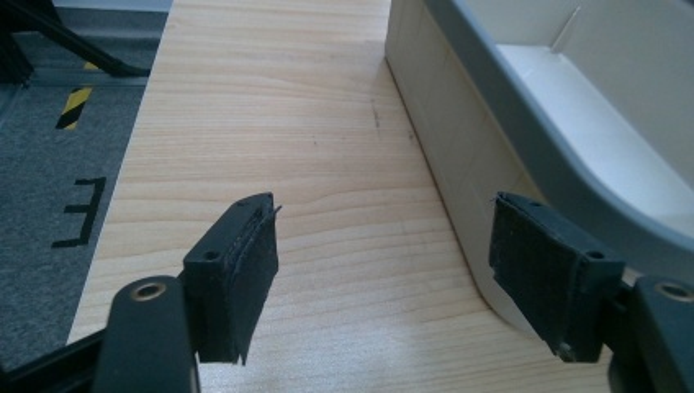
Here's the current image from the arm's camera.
Which one's nearer, point (202, 254) or point (18, 138)? Answer in a sentence. Answer: The nearer to the camera, of point (202, 254) and point (18, 138), is point (202, 254).
How far is point (468, 72) away from point (630, 300)? Answer in a sentence. Answer: The distance of point (468, 72) from point (630, 300) is about 112 mm.
Could you work out the distance between point (419, 38) and point (18, 138)? Answer in a sentence. Answer: The vector from point (419, 38) to point (18, 138) has a length of 1200 mm.
